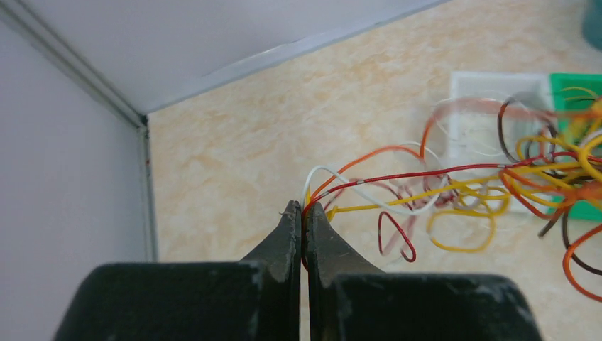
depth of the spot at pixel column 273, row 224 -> Estimated at 45.4 cm.
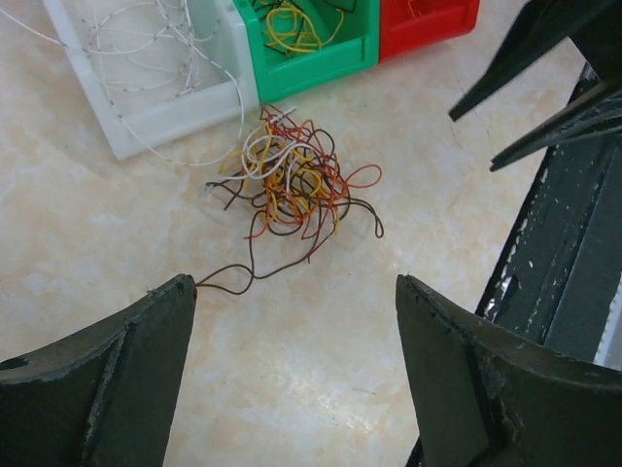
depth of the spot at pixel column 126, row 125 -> Estimated at 29.5 cm.
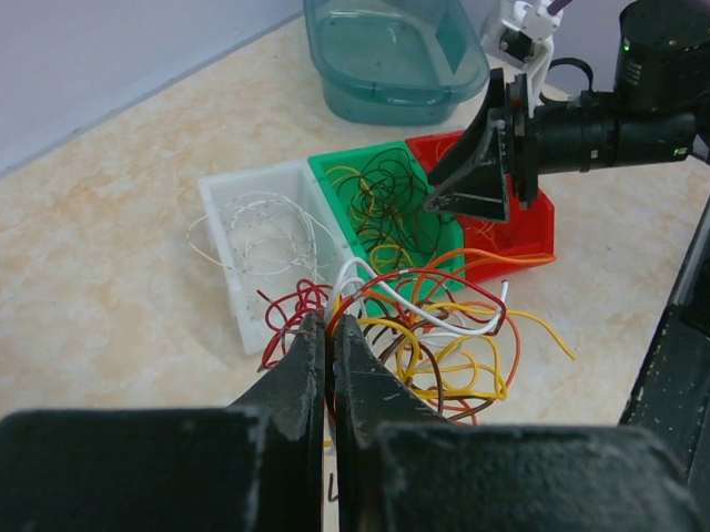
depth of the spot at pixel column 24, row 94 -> Estimated at 54.6 cm.
